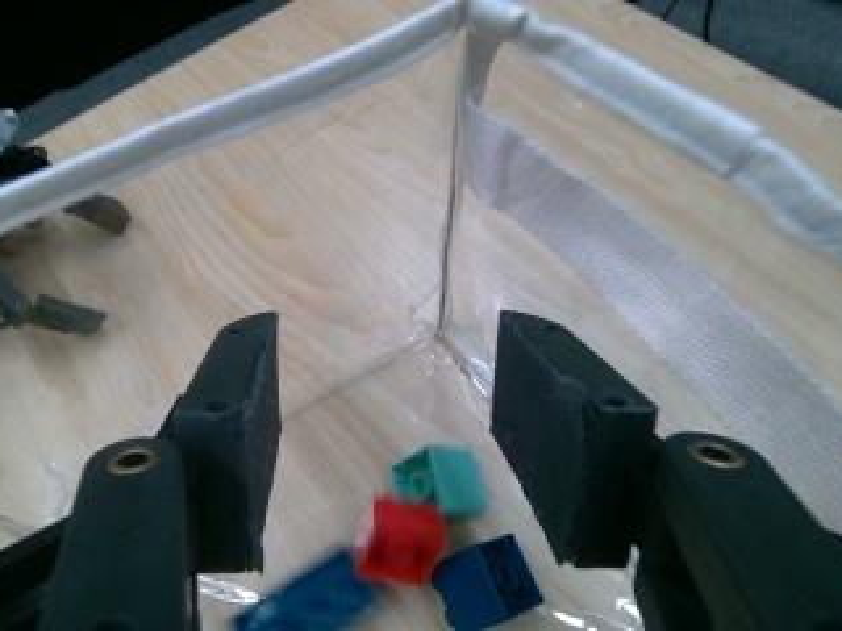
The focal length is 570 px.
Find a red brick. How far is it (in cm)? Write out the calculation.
Location: (401, 537)
Edge pixels: (393, 583), (409, 500)
Size in pixels = √((409 − 393)² + (583 − 500)²) = 85 px
Real size ≈ 3.6 cm
Depth = focal length × real size / size in pixels = 570 × 3.6 / 85 = 24.1 cm
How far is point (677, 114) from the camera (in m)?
0.125
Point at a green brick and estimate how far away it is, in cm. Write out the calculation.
Location: (445, 479)
Edge pixels: (393, 482), (482, 482)
Size in pixels = 482 − 393 = 89 px
Real size ≈ 4.3 cm
Depth = focal length × real size / size in pixels = 570 × 4.3 / 89 = 27.5 cm
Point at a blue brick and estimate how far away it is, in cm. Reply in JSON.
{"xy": [488, 582], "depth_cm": 23.7}
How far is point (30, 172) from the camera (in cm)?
35.9
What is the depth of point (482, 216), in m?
0.369
